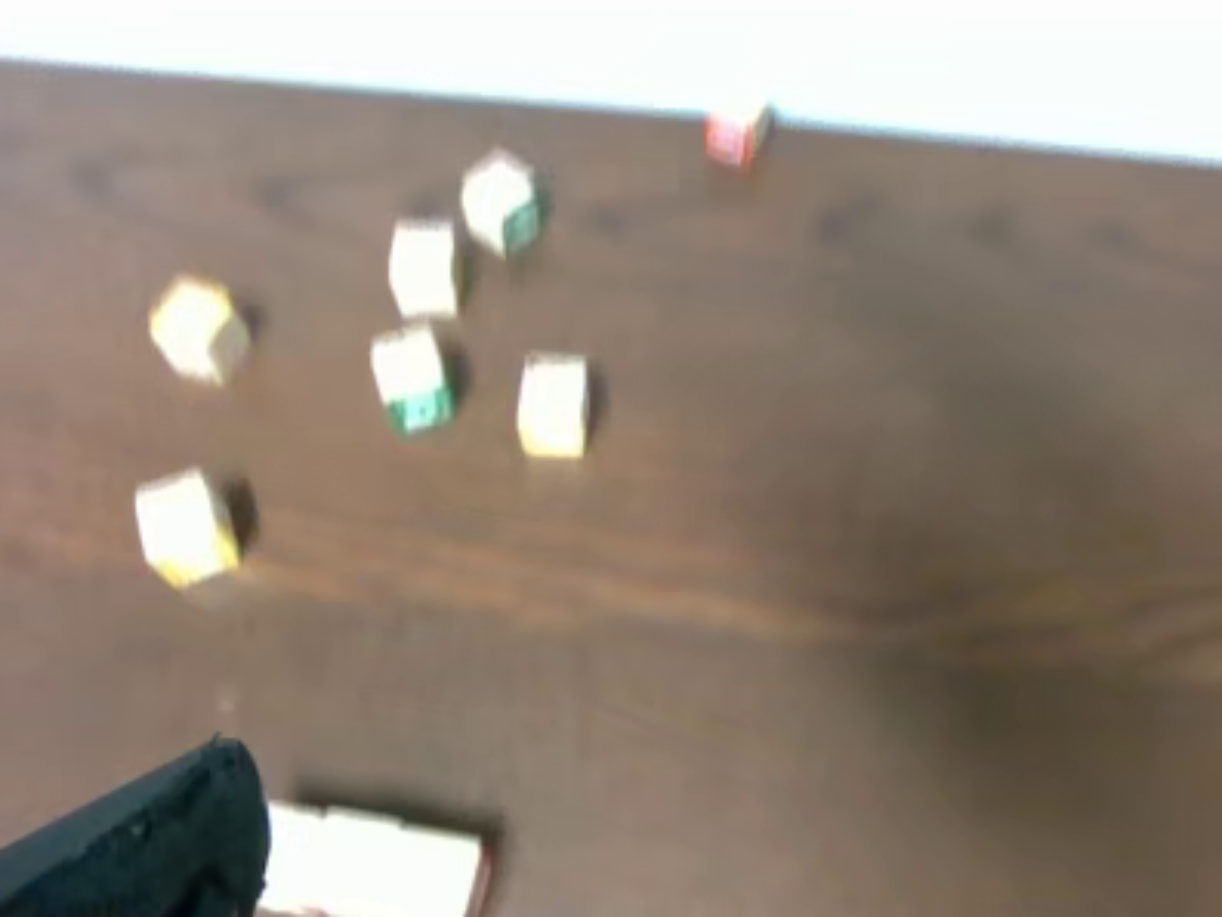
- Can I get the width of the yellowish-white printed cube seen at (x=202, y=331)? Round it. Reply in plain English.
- I'd say 5 centimeters.
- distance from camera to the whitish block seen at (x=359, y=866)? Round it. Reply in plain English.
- It's about 37 centimeters away.
